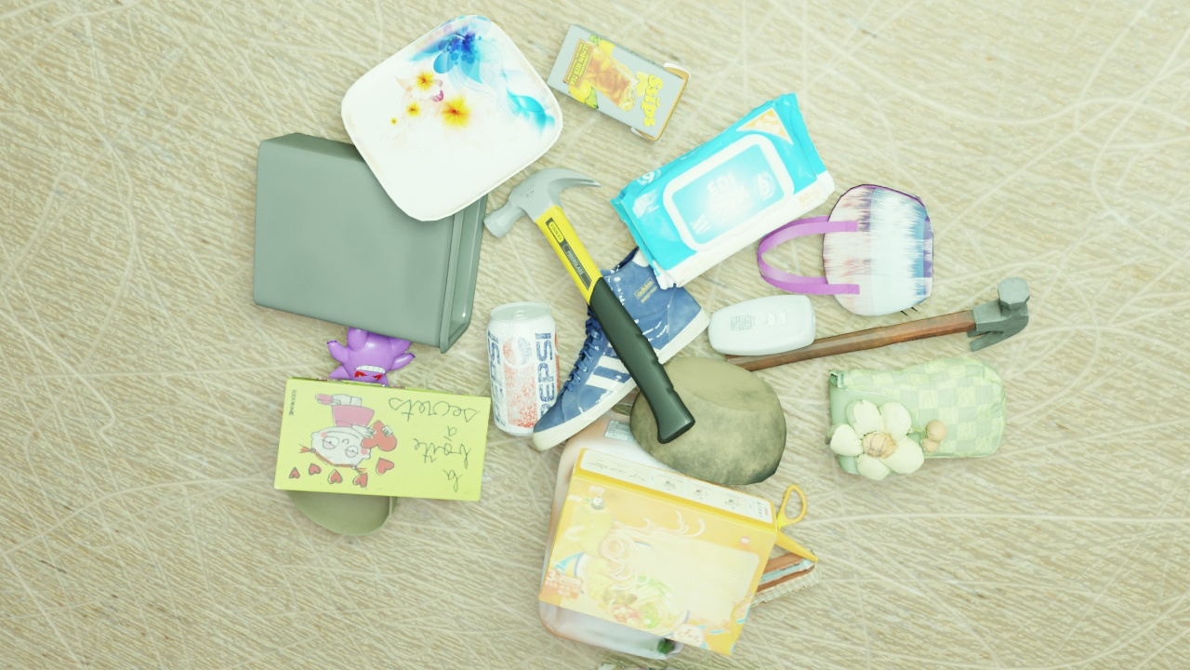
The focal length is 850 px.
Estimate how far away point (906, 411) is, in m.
0.831
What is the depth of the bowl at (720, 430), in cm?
87.7
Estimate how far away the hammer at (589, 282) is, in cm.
84.8
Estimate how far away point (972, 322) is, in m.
0.874
